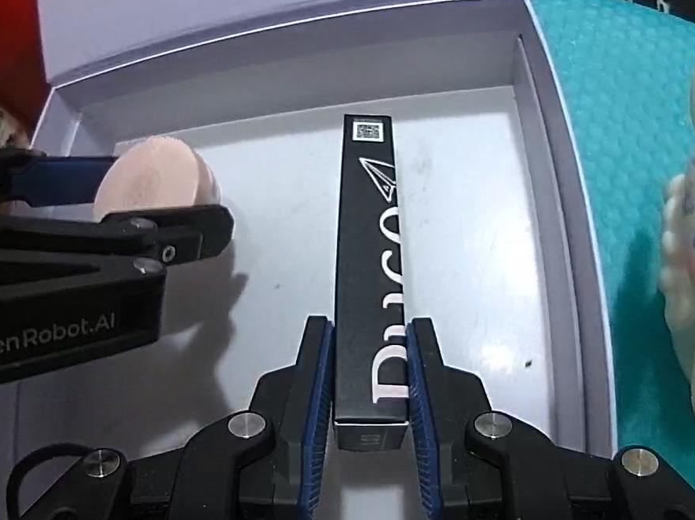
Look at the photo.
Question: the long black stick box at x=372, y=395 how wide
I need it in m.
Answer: about 0.017 m

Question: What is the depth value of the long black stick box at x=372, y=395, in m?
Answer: about 0.106 m

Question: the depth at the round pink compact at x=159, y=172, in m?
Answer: about 0.164 m

